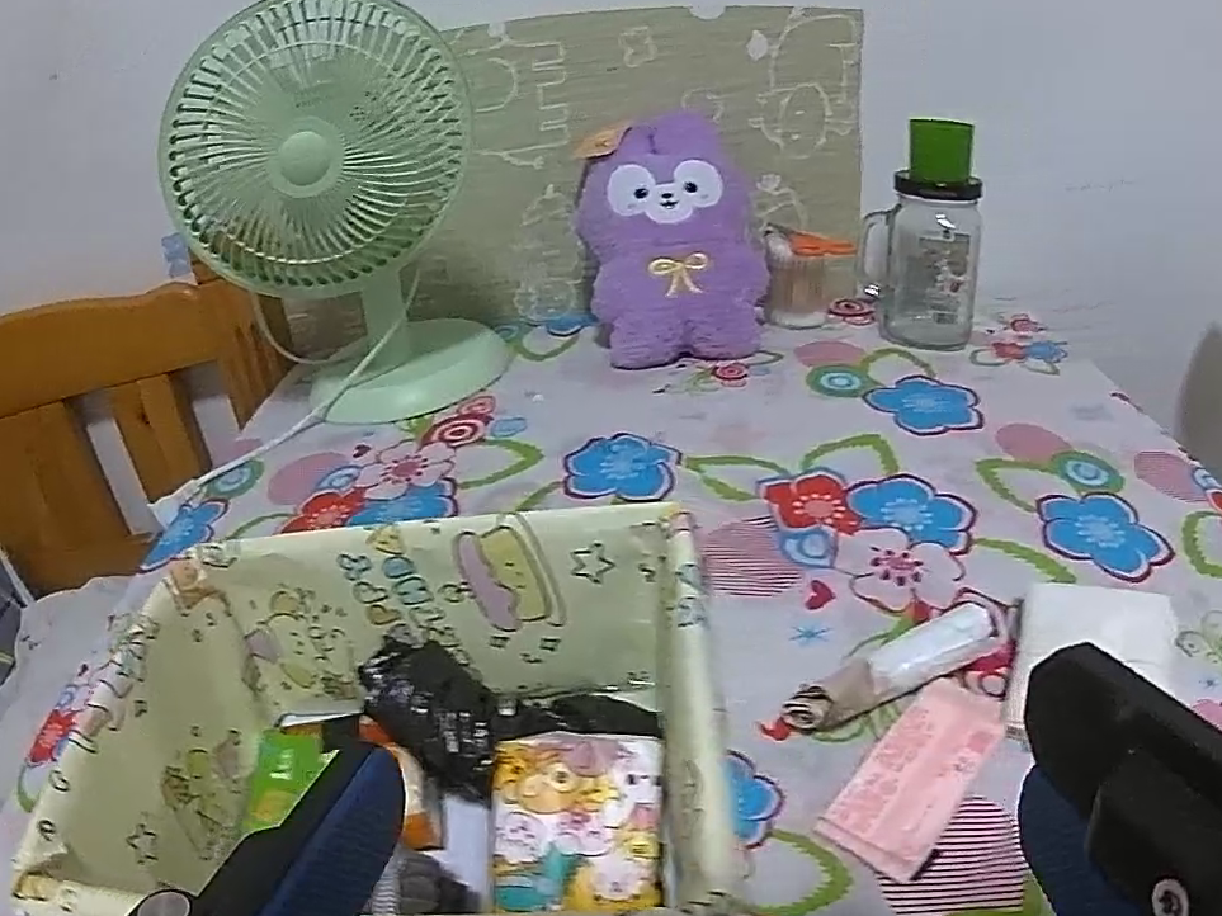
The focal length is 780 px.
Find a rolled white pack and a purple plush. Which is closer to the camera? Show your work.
Rolled white pack: at (904, 665), depth ≈ 30.8 cm
Purple plush: at (668, 240), depth ≈ 58.2 cm
Comparison: 30.8 < 58.2
Closer to the camera: rolled white pack
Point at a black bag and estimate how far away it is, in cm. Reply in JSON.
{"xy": [430, 695], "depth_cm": 25.4}
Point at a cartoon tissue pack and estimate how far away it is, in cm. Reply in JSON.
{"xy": [576, 822], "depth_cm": 21.5}
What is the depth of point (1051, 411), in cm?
53.3
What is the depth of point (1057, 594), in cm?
33.3
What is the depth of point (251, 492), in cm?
48.8
